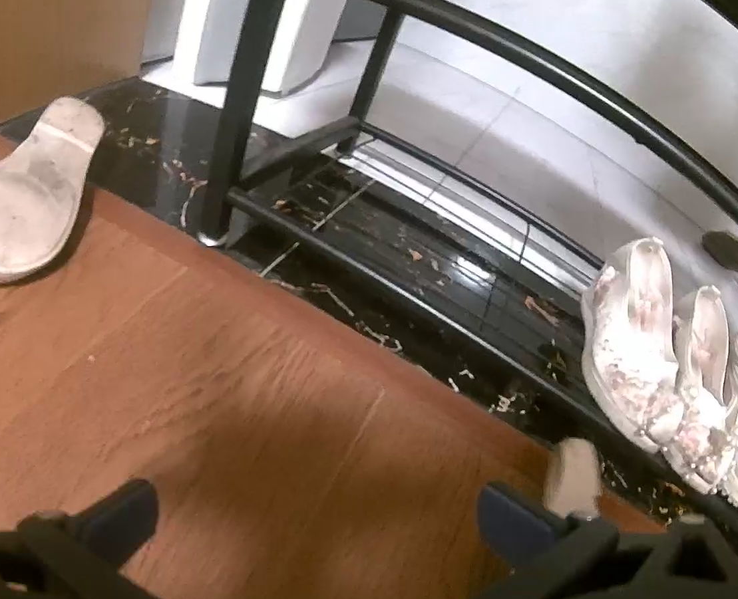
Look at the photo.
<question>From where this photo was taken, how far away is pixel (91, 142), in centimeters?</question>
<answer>40.7cm</answer>
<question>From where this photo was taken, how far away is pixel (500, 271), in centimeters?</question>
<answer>57.9cm</answer>
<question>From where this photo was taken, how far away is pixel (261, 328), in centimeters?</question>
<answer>37.3cm</answer>
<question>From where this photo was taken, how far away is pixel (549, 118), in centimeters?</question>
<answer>150.8cm</answer>
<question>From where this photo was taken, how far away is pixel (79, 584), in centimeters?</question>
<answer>5.7cm</answer>
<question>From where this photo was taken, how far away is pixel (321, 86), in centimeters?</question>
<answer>88.3cm</answer>
